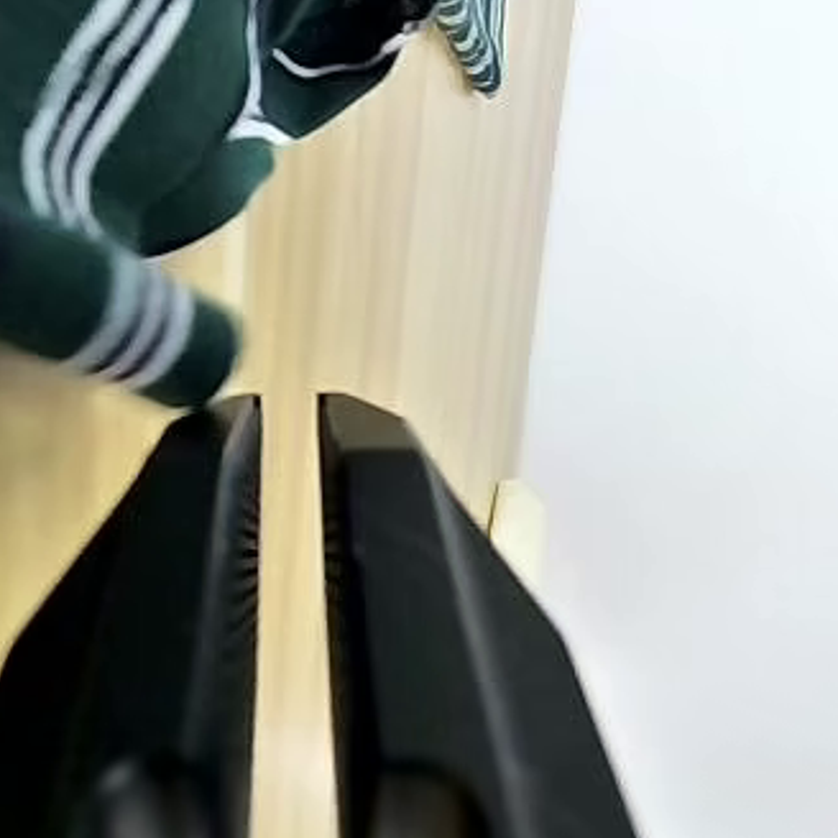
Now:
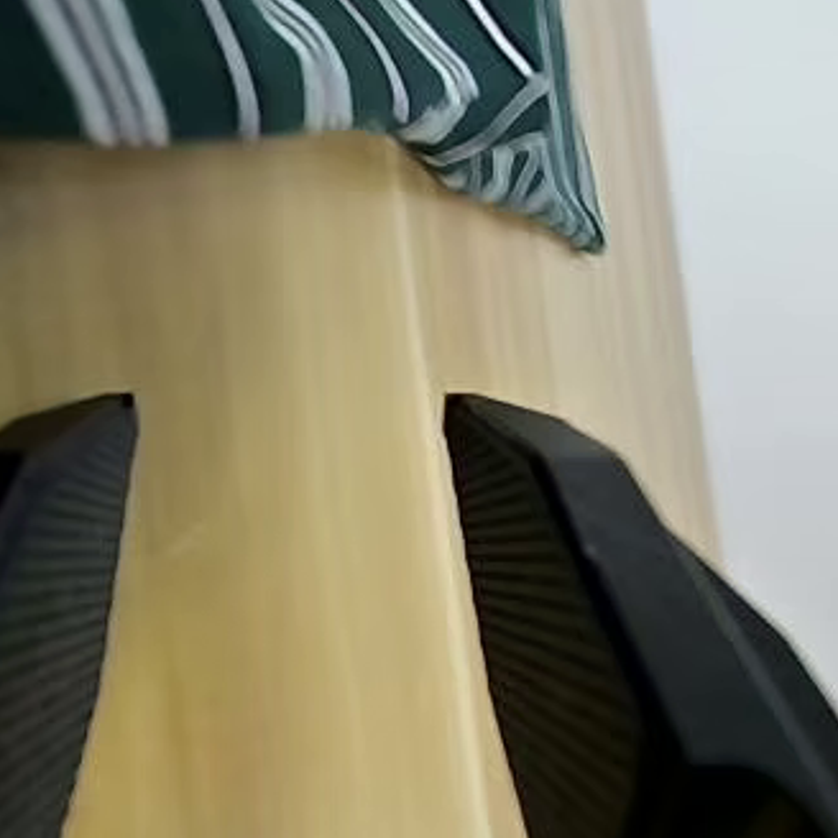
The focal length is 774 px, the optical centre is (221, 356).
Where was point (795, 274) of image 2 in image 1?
[652, 212]
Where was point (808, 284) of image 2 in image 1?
[660, 225]
